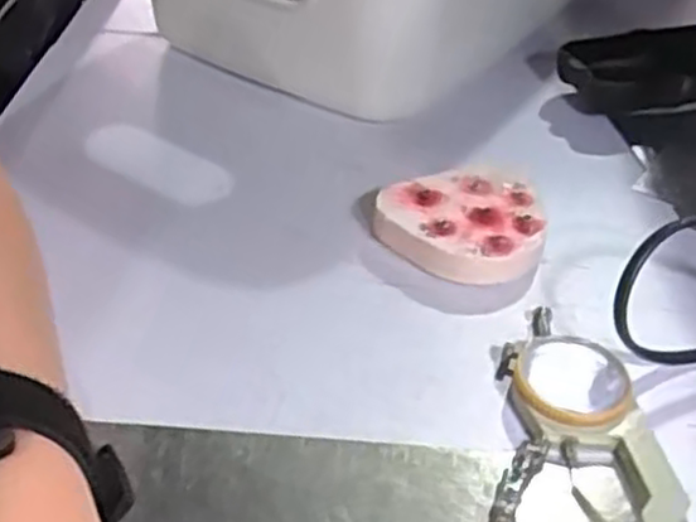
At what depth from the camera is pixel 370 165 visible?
0.422 metres

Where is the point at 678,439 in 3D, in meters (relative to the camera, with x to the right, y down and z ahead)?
(0.110, 0.059, 0.301)

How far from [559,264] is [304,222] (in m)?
0.110

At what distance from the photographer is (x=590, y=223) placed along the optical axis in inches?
15.46

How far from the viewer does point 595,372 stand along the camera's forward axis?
1.010 feet

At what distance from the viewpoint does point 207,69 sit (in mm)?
483

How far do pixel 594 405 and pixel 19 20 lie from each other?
35.52 inches

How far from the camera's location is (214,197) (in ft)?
1.300

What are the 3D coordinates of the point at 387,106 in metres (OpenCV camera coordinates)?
(0.020, -0.079, 0.445)

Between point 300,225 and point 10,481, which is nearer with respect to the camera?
point 10,481

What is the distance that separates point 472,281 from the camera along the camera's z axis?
0.352 meters

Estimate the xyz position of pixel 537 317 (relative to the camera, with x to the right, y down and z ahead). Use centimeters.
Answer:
(7.2, 2.1, 34.1)

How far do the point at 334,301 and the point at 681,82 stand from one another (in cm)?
22.4

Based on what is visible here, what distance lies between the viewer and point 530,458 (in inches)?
11.15

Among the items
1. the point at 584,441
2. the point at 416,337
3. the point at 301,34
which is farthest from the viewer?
the point at 301,34

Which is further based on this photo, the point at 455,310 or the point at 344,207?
the point at 344,207

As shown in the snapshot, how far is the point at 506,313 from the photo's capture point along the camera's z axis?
1.126ft

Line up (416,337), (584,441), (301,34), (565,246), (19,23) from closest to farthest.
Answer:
(584,441) → (416,337) → (565,246) → (301,34) → (19,23)

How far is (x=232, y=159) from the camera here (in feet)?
1.363

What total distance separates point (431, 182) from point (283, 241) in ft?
0.228

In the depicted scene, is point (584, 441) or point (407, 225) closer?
point (584, 441)

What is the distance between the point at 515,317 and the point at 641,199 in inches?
4.27

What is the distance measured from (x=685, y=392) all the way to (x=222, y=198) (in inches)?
8.14
